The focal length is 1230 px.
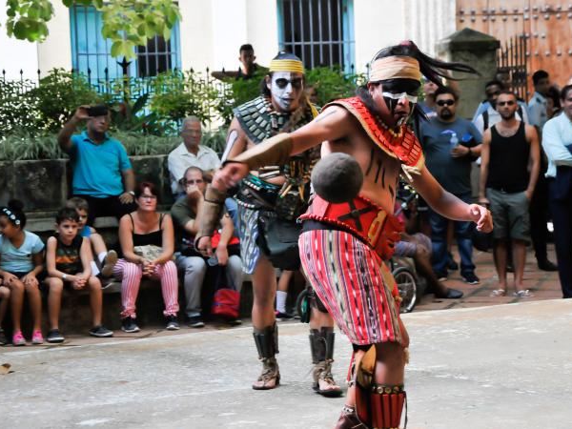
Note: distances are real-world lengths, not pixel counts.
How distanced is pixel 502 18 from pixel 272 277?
11.4 metres

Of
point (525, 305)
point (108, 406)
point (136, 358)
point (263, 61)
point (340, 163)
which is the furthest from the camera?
point (263, 61)

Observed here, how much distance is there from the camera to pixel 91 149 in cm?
1093

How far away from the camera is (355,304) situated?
5077mm

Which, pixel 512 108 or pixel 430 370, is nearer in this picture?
pixel 430 370

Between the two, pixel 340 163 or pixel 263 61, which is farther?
pixel 263 61

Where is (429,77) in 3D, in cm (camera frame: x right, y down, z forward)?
(66, -63, 570)

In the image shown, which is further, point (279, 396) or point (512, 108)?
point (512, 108)

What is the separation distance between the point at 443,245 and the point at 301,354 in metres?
3.82

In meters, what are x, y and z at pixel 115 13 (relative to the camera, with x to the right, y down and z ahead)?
(-1.48, -1.74, 10.72)

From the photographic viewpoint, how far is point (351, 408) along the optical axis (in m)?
5.48

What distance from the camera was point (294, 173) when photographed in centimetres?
691

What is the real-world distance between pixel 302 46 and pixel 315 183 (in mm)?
14513

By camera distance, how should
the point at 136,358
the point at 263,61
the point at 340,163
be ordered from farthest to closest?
the point at 263,61 > the point at 136,358 > the point at 340,163

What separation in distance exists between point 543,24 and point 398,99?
13.0m

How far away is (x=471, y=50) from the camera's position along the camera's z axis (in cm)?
1520

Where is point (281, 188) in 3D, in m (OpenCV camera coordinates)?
(-0.02, -0.15, 6.95)

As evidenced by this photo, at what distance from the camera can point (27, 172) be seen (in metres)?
11.0

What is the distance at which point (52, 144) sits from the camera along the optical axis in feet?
36.7

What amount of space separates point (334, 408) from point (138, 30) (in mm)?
4983

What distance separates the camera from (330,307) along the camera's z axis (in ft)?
17.1

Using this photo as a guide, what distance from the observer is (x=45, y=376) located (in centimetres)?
775

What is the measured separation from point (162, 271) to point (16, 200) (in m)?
1.31
